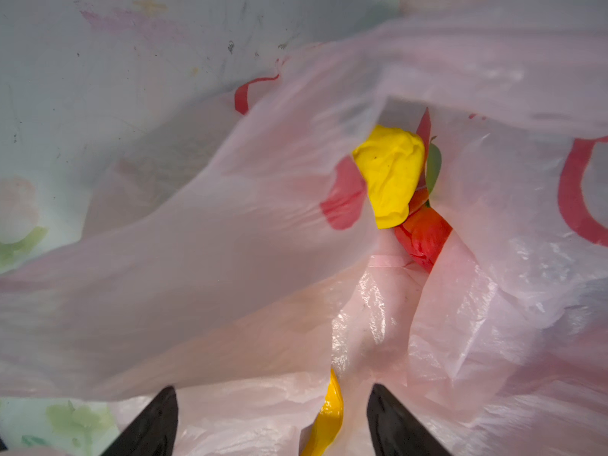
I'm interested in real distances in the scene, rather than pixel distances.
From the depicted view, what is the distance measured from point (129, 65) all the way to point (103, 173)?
7.8 centimetres

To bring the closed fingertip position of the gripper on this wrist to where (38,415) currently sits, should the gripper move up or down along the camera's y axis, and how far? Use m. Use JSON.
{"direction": "down", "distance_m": 0.073}

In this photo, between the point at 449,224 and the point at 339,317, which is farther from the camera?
the point at 339,317

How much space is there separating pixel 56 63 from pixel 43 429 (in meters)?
0.253

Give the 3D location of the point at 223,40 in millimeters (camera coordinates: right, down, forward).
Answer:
(-65, -137, 205)

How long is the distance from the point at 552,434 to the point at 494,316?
7.8 centimetres

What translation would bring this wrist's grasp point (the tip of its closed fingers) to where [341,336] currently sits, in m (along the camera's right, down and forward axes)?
(0.045, 0.033, 0.135)

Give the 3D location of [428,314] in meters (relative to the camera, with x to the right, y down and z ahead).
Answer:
(0.090, 0.060, 0.197)

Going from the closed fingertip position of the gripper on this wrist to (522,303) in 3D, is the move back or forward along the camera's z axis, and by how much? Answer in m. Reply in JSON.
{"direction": "forward", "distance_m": 0.081}

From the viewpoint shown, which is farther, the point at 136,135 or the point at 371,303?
the point at 371,303

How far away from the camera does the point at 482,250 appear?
0.529 ft

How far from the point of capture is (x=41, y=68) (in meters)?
0.169

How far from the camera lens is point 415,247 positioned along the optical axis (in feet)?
0.677

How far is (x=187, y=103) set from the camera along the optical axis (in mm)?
196

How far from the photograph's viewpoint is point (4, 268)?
0.157 meters

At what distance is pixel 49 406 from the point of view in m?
0.160

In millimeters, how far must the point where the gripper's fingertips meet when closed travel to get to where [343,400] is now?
166

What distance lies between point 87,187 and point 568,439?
36.0cm

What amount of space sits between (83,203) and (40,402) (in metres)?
0.142

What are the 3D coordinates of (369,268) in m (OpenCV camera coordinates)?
(0.056, 0.035, 0.232)

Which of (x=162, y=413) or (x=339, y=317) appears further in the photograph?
(x=339, y=317)

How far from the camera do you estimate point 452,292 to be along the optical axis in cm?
18.7

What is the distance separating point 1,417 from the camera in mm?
151

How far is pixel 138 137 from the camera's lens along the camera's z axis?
0.185 meters

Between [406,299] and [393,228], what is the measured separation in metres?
0.062
